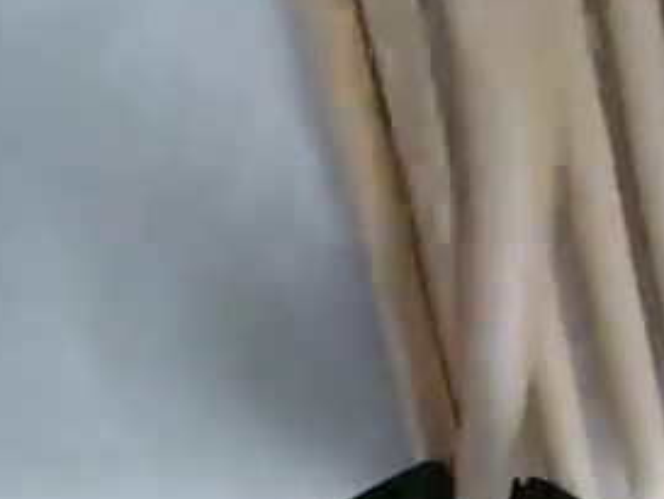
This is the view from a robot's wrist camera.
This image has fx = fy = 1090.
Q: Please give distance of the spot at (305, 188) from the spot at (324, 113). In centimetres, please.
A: Looks like 0.9 cm.
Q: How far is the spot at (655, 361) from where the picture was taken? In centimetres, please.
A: It's about 13.1 cm away.
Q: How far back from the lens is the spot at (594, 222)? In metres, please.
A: Looks like 0.123 m.
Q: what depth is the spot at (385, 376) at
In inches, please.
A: It's roughly 5.1 in from the lens.
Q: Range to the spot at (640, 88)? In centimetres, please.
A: 12.0 cm from the camera.
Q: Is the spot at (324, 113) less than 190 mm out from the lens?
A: yes
